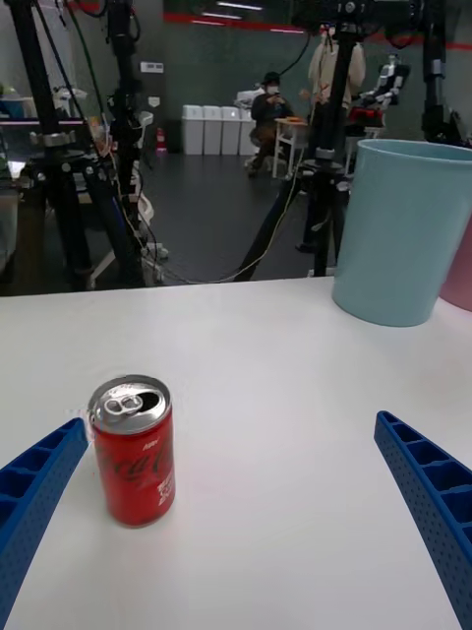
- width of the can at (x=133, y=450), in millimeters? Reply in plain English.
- The can at (x=133, y=450) is roughly 51 mm across.
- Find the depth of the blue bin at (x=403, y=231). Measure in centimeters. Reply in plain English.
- The camera sees the blue bin at (x=403, y=231) at a depth of 46.9 cm.
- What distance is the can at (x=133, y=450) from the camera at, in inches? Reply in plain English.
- Along the camera's viewing axis, the can at (x=133, y=450) is 9.2 in out.
